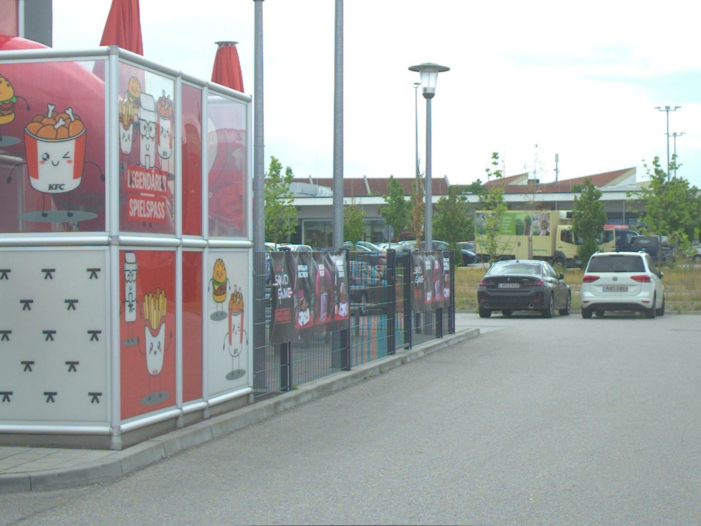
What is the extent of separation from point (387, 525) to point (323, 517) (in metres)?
0.39

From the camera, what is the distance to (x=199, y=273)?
1093cm

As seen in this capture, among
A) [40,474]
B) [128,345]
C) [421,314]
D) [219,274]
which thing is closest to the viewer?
[40,474]

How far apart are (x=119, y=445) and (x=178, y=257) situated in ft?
4.91

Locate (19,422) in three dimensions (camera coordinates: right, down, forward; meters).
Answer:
(-2.14, 1.02, 9.71)

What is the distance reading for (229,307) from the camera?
1164 cm

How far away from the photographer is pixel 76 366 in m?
9.61

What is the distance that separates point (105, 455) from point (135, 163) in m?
2.12

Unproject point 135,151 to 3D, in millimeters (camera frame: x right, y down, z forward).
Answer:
(-1403, -724, 9766)

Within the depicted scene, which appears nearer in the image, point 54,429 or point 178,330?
point 54,429

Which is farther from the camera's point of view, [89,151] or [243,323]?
[243,323]

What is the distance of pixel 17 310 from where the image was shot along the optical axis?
9712mm

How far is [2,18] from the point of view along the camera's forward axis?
34.5 ft

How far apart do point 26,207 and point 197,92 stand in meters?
1.48

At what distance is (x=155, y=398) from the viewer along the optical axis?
1005 cm

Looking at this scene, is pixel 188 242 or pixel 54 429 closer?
pixel 54 429

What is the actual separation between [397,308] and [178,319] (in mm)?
7702

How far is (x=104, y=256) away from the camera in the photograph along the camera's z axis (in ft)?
31.4

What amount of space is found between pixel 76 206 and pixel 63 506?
284 cm

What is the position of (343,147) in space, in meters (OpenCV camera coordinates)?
(-0.07, -1.23, 16.17)

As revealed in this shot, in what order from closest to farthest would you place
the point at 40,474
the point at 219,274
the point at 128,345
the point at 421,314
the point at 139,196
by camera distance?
the point at 40,474
the point at 128,345
the point at 139,196
the point at 219,274
the point at 421,314

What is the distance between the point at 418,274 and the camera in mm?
19248

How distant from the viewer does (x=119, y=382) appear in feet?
31.3
